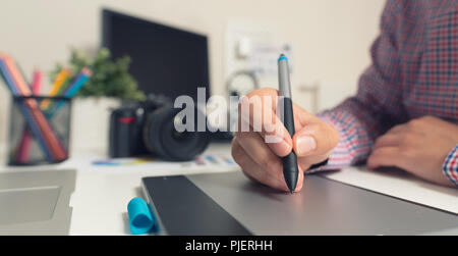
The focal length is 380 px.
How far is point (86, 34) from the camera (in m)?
0.890
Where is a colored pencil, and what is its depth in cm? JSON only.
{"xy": [26, 131], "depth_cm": 62.8}
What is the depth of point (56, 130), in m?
0.660
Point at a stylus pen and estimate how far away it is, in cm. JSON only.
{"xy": [287, 121], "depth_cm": 42.1}
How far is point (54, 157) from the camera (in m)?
0.643
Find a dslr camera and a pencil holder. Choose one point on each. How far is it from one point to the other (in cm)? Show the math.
Dslr camera: pixel (154, 132), depth ≈ 65.2 cm
Pencil holder: pixel (39, 130), depth ≈ 63.4 cm
Difference across the image ≈ 18.6 cm
Depth difference = 65.2 − 63.4 = 1.8 cm
Total distance = √(difference across the image² + depth difference²) = √(18.6² + 1.8²) = 18.7 cm
